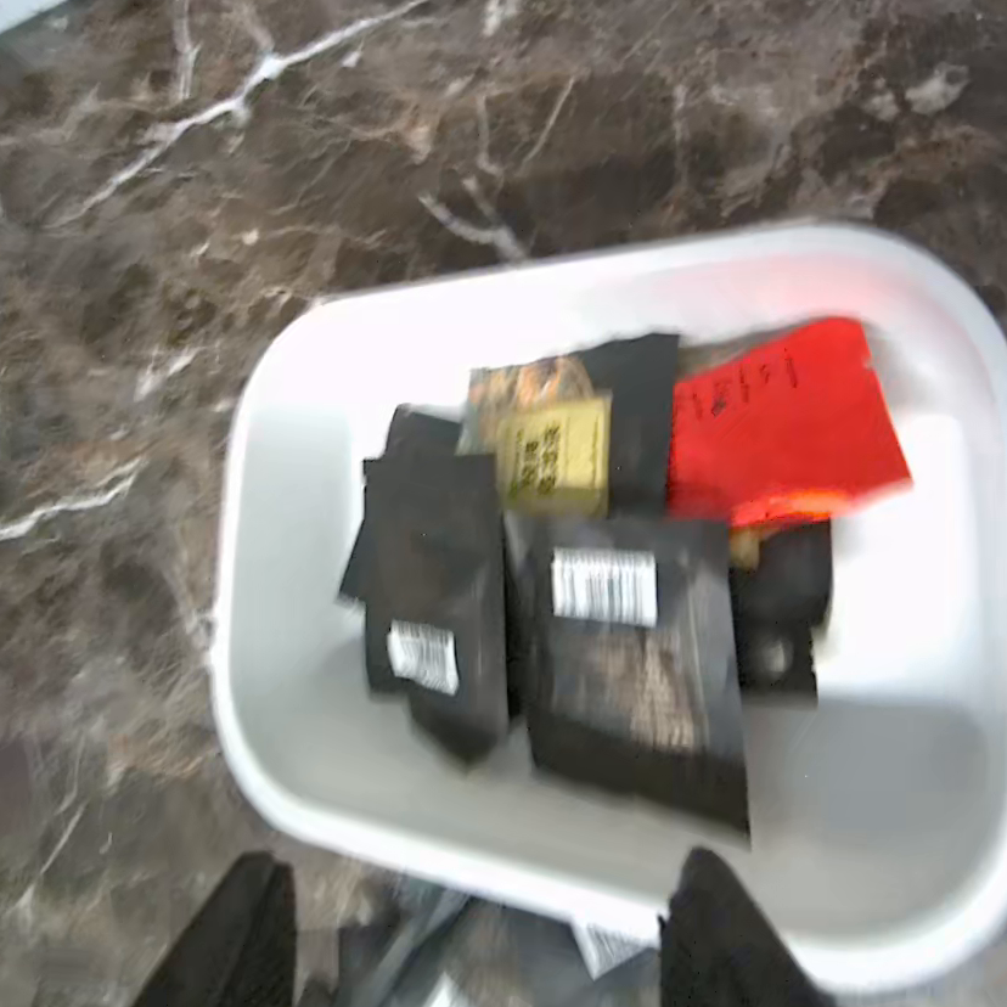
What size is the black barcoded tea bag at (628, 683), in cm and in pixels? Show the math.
True size ≈ 8.0 cm
Endpoints: (616, 517), (637, 795)
Size in the image = √((637 - 616)² + (795 - 517)²) = 279 px
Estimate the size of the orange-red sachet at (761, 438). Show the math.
True size ≈ 6.1 cm
Endpoints: (669, 469), (884, 399)
Size in the image = √((884 - 669)² + (469 - 399)²) = 226 px
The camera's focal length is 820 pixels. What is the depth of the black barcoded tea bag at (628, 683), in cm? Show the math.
Distance from the camera = focal length · true size / size in the image = 820 · 8.0 / 279 = 23.5 cm
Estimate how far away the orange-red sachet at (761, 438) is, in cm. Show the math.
Distance from the camera = focal length · true size / size in the image = 820 · 6.1 / 226 = 22.1 cm
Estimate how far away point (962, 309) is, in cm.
18.3
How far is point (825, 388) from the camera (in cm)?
23.1
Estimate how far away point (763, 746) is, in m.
0.248
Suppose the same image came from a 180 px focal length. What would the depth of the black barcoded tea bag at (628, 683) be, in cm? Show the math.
Distance from the camera = focal length · true size / size in the image = 180 · 8.0 / 279 = 5.2 cm
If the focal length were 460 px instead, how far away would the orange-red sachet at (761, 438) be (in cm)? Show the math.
Distance from the camera = focal length · true size / size in the image = 460 · 6.1 / 226 = 12.4 cm
